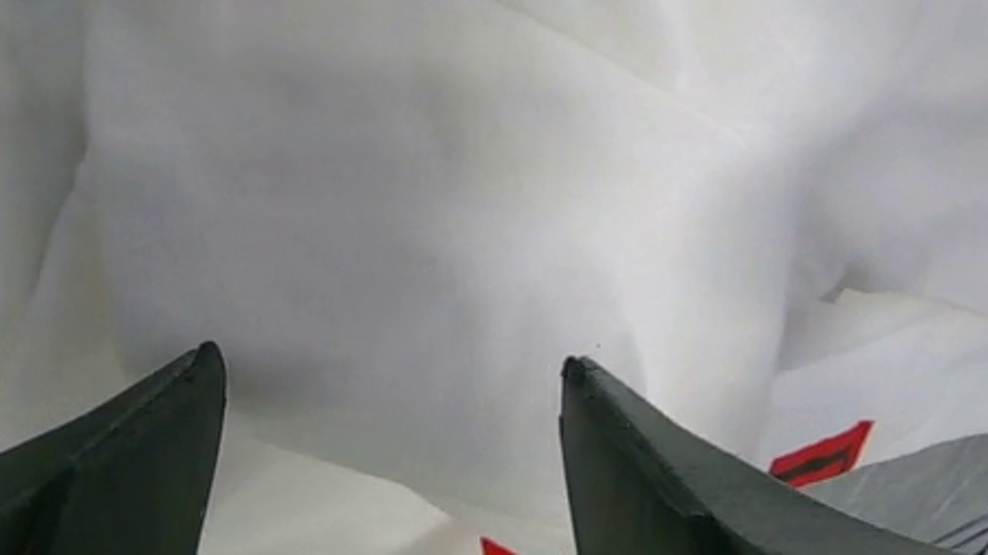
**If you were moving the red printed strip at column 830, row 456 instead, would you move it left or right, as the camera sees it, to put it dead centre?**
Left.

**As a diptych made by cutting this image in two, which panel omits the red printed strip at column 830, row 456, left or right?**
Left.

